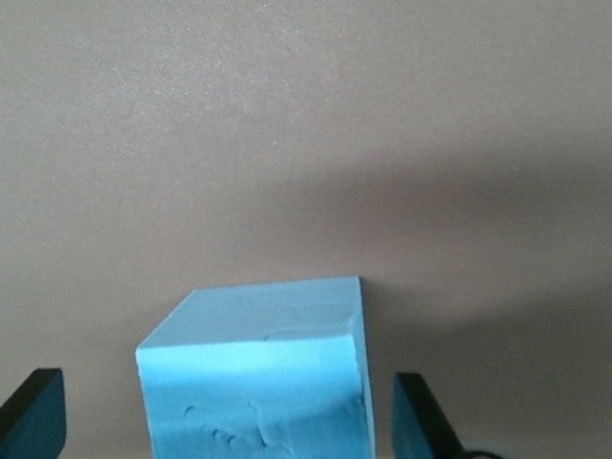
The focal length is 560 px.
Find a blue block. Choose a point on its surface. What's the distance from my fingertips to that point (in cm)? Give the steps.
Where the fingertips would meet: pixel (233, 386), depth ~ 16.4 cm
Blue block: pixel (256, 376), depth ~ 13.7 cm
Forward = object depth - fingertip depth = 13.7 - 16.4 = -2.7 cm
Right of the fingertips ~ 0.7 cm
Down from the fingertips ~ -1.2 cm
Distance = sqrt(forward**2 + right**2 + down**2) = sqrt((-2.7)**2 + 0.7**2 + (-1.2)**2) = 3.0 cm
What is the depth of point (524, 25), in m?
0.178
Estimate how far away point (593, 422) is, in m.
0.185
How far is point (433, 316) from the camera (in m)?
0.191
